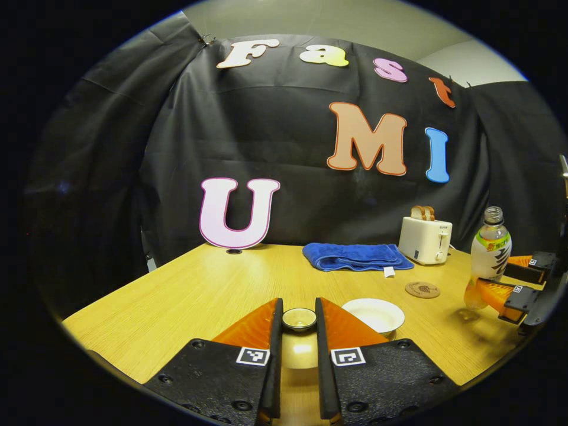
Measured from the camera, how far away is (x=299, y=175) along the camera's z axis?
67.7 cm

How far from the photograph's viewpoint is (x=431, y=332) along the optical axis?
0.161 m

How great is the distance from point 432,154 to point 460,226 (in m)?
0.470

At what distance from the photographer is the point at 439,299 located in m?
0.252

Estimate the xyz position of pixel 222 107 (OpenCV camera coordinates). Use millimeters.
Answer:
(-258, -486, 637)

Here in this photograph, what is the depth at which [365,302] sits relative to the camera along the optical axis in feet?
0.728

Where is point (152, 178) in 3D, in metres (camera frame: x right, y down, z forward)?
(-0.556, -0.166, 0.651)

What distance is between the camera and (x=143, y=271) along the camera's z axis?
62.1 cm

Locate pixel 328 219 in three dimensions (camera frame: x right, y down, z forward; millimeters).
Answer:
(169, 26, 702)

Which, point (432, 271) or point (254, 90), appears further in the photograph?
point (254, 90)

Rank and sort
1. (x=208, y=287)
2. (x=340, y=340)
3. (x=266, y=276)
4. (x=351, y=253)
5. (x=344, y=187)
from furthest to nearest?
(x=344, y=187) > (x=351, y=253) > (x=266, y=276) > (x=208, y=287) > (x=340, y=340)

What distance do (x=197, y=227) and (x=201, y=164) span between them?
0.923 ft

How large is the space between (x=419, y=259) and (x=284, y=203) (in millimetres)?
526

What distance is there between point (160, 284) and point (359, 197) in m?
0.709

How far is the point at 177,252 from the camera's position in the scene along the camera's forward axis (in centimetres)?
70.8

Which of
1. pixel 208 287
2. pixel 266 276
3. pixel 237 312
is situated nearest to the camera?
pixel 237 312

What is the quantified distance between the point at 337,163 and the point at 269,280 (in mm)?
516

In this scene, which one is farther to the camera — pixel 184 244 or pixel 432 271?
pixel 184 244

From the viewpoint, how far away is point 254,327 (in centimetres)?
10.1

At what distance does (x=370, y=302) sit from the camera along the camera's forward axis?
220 mm

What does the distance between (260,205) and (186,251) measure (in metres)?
0.388

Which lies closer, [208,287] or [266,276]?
[208,287]

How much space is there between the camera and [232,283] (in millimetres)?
376
